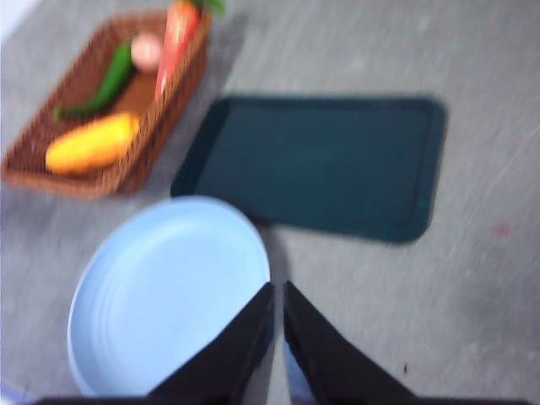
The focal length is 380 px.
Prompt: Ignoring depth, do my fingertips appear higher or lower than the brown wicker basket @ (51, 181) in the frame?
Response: lower

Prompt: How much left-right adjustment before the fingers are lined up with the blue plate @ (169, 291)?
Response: 0.103 metres left

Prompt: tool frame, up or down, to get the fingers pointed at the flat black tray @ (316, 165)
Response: down

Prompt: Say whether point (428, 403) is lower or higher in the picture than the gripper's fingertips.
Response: lower

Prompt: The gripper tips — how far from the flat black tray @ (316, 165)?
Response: 0.266 metres

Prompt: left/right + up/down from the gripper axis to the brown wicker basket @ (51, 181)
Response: 0.236 metres left and 0.054 metres down

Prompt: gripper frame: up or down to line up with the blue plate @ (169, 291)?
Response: down

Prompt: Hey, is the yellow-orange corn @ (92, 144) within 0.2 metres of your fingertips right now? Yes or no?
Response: no

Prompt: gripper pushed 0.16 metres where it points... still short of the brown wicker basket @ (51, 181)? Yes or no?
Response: yes

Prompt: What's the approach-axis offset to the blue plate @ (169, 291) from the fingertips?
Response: 0.205 metres

